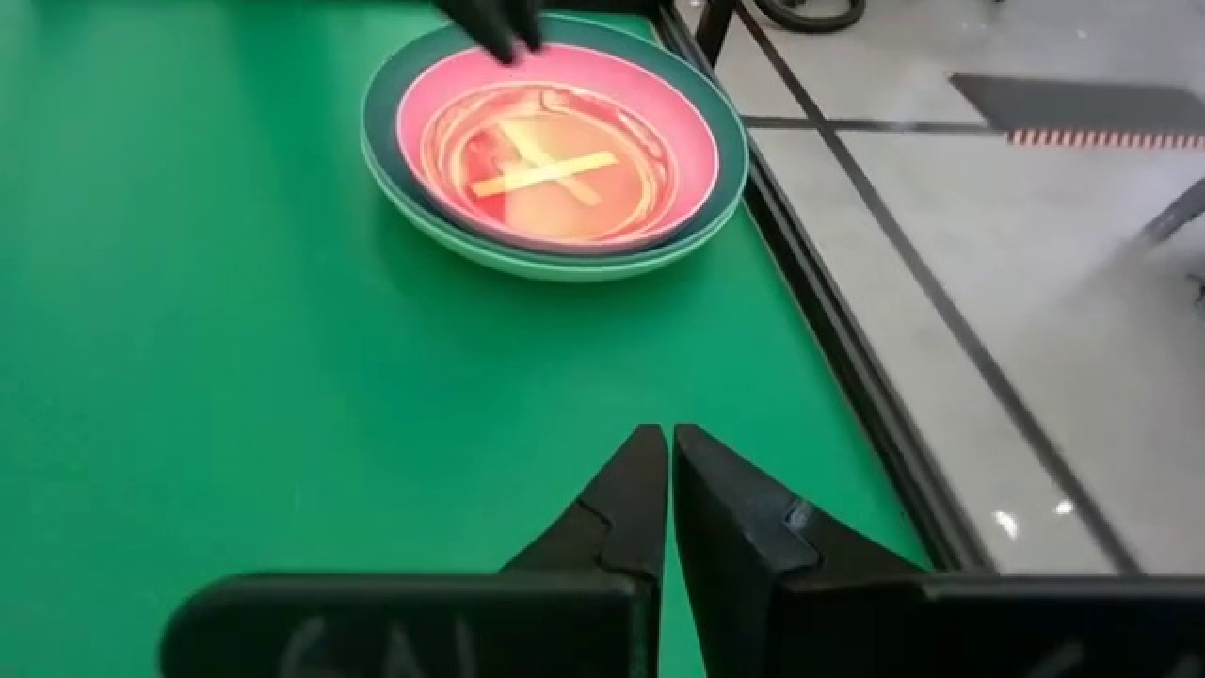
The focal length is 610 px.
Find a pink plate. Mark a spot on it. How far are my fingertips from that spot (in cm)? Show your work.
Where the fingertips would meet: pixel (663, 448), depth ≈ 10.9 cm
Pink plate: pixel (558, 144), depth ≈ 40.7 cm
Forward = object depth − fingertip depth = 40.7 − 10.9 = 29.8 cm
Right of the fingertips ≈ -4.1 cm
Down from the fingertips ≈ -15.1 cm
Total distance = √(forward² + right² + down²) = √(29.8² + (-4.1)² + (-15.1)²) = 33.7 cm
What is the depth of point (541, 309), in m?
0.358
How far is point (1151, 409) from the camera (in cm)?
162.7
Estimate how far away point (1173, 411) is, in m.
1.636
